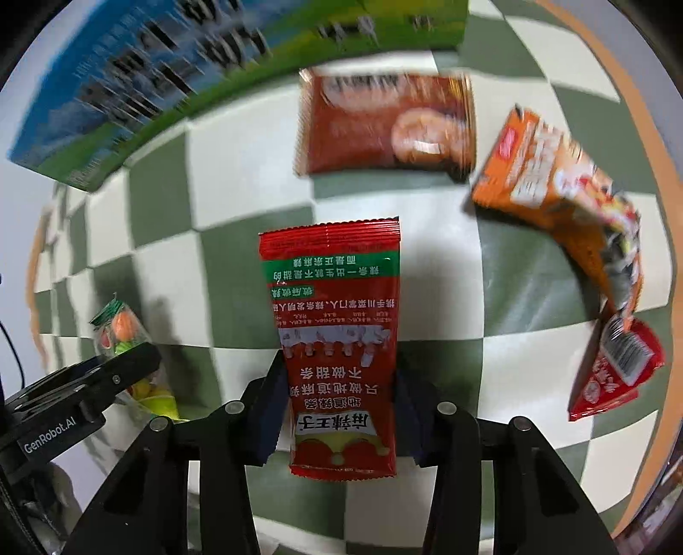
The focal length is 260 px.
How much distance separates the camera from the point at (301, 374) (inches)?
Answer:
3.9 inches
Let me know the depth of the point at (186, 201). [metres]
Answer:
0.151 metres
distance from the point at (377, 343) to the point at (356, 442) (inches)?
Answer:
1.8 inches
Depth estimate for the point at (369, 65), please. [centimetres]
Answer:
11.3 centimetres
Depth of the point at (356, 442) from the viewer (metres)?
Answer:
0.098 metres
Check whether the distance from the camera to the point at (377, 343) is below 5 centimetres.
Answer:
no
